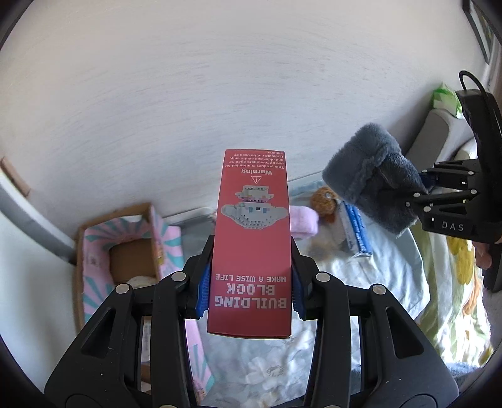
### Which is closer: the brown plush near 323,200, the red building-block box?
The red building-block box

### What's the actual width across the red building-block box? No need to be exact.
4 cm

